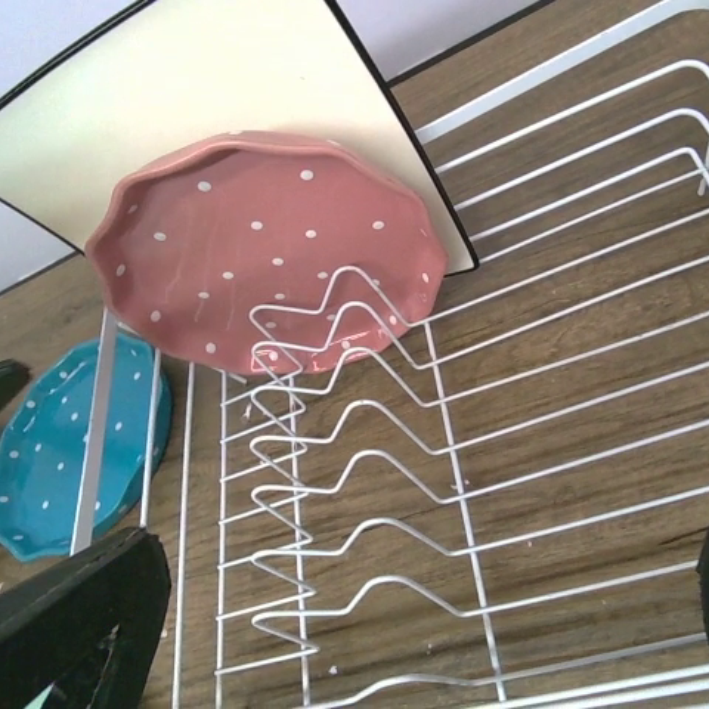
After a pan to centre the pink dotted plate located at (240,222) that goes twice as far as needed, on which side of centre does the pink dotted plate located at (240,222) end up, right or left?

Right

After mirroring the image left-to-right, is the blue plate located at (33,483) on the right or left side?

Right

